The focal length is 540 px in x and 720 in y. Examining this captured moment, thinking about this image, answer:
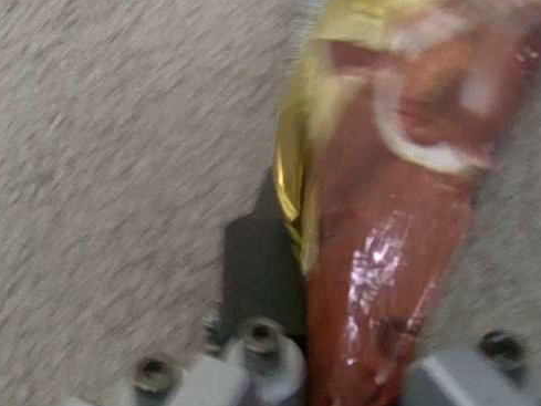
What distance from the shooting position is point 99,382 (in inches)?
4.76

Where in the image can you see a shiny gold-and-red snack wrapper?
(415, 125)

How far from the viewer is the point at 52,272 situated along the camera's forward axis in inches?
4.88

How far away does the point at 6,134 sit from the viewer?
13.1 centimetres

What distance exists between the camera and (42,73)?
134 millimetres

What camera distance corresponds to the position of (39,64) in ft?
0.443

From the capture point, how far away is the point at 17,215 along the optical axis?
127mm

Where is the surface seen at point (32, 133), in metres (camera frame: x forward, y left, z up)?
(0.131, 0.059, 0.013)

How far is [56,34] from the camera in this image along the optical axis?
0.136 m

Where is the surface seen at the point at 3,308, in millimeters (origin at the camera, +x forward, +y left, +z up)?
(122, 62, -18)

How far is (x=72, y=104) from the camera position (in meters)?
0.133
